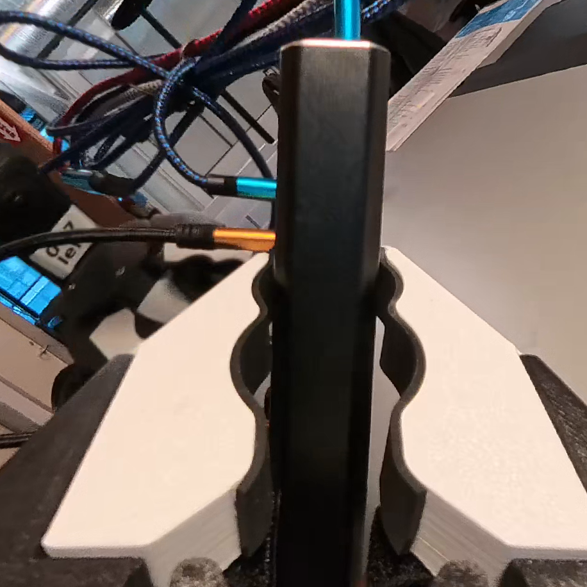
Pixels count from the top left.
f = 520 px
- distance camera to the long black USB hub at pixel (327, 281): 11.6 cm
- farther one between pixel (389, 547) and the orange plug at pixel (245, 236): Pixel (389, 547)
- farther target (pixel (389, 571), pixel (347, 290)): Pixel (389, 571)
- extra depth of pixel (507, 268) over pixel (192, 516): 22.2 cm
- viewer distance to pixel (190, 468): 7.4 cm
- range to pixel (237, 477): 7.2 cm
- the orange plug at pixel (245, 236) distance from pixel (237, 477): 9.8 cm
